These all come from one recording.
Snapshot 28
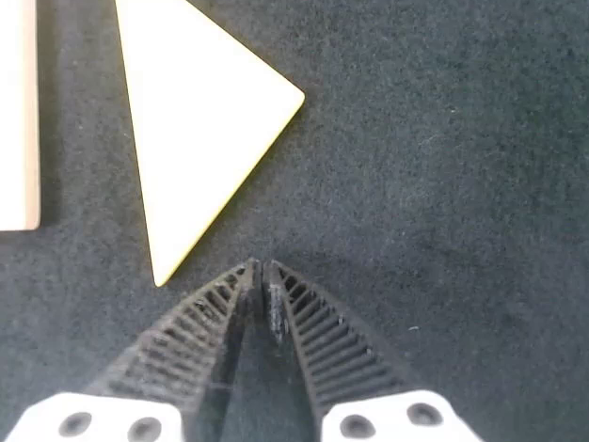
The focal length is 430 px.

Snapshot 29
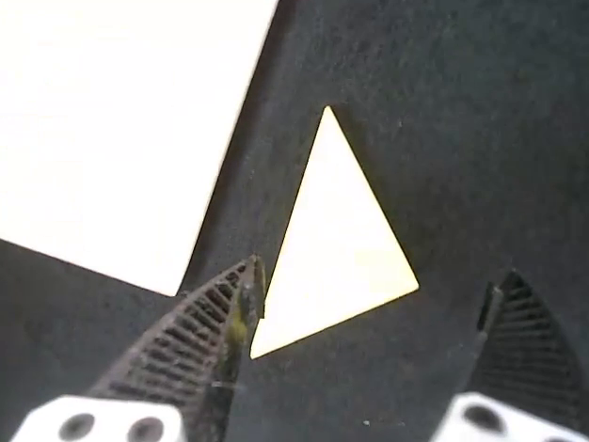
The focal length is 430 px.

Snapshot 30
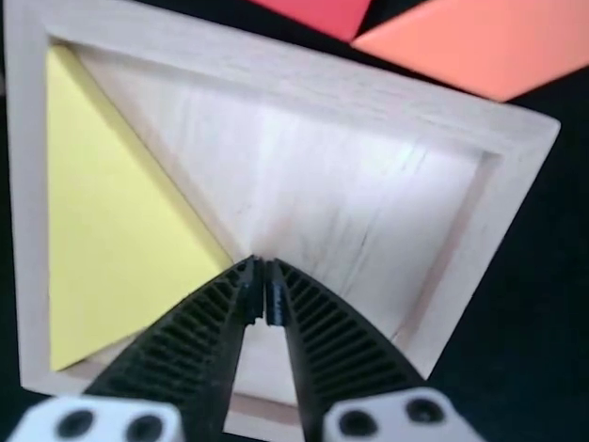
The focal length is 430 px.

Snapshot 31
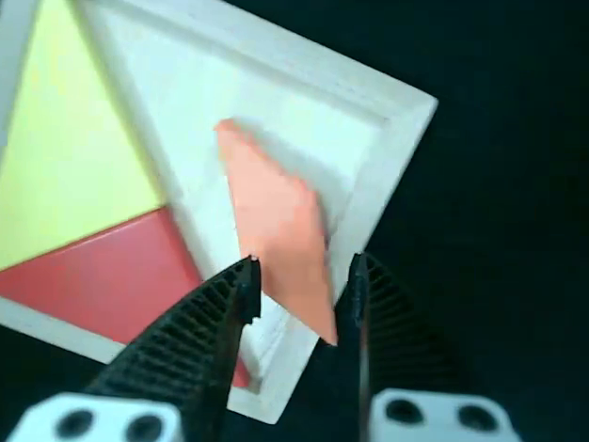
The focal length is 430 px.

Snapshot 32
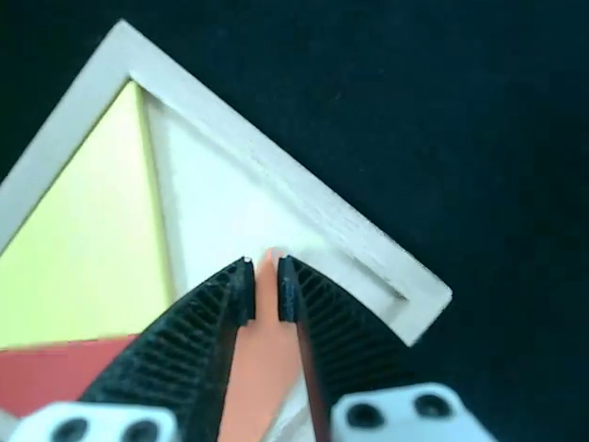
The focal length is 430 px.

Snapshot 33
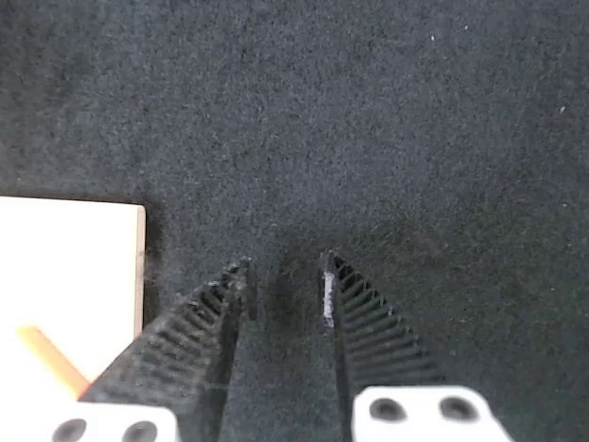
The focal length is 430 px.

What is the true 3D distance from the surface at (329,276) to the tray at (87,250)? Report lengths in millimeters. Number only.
76

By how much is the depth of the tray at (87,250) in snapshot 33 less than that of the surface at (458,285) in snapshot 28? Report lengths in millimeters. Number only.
25

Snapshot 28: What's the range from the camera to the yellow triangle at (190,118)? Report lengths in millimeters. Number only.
148

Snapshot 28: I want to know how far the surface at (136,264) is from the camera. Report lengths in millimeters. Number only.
153

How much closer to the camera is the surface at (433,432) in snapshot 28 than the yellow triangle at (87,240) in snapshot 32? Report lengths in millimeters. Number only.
49

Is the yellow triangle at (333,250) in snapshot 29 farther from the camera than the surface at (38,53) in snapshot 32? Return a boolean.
true

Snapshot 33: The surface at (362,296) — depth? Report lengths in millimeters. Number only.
112

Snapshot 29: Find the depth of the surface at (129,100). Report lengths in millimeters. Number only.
134

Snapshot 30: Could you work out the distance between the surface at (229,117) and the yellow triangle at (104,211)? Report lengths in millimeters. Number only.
44

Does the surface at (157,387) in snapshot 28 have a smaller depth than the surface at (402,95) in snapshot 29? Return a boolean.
true

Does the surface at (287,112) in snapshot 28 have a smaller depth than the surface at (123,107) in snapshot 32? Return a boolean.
false

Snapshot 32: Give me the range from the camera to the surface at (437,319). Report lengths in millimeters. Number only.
143

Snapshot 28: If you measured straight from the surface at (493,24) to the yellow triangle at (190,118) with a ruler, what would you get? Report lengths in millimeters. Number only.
114

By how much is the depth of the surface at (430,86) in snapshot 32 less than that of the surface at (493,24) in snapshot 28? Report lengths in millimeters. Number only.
29

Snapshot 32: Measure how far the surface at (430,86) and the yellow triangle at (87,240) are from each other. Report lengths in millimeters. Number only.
110

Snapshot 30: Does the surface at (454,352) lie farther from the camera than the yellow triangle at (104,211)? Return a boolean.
true

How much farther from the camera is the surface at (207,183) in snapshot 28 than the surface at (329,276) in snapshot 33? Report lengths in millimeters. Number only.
31

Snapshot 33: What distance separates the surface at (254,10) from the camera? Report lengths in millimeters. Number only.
133

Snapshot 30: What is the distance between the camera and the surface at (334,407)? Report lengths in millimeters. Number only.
78

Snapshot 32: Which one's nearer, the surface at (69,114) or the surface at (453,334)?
surface at (69,114)

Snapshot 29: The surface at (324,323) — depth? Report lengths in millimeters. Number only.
168

